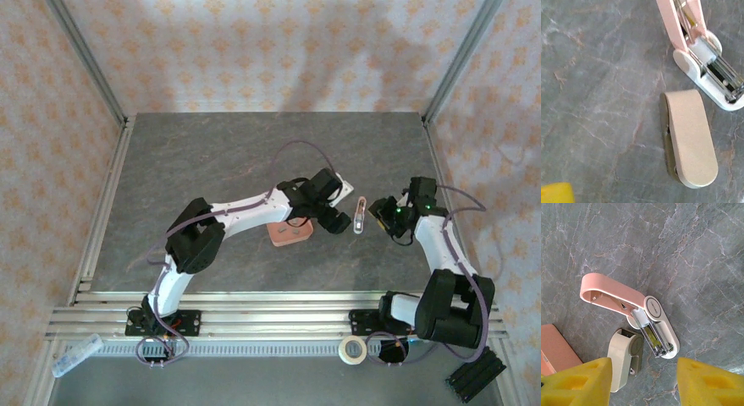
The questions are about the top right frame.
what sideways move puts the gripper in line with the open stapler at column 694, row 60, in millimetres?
Right 14 millimetres
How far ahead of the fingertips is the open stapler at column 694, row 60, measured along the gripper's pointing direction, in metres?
Approximately 0.100 metres
